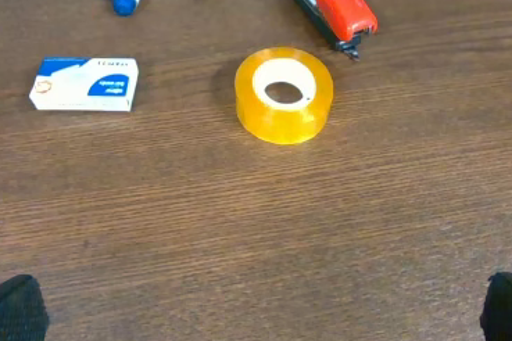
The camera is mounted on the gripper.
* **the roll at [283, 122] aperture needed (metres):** 0.051
